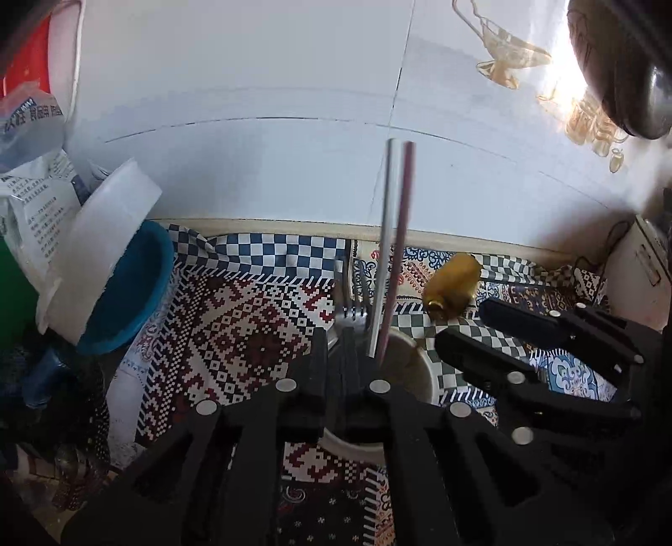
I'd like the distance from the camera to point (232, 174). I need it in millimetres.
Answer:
249mm
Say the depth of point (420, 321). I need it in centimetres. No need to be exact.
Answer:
28cm
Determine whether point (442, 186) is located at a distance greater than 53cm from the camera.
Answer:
no
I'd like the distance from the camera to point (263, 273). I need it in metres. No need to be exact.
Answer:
0.30m
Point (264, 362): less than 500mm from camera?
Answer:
yes
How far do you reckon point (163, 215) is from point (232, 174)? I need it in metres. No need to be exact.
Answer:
0.13m
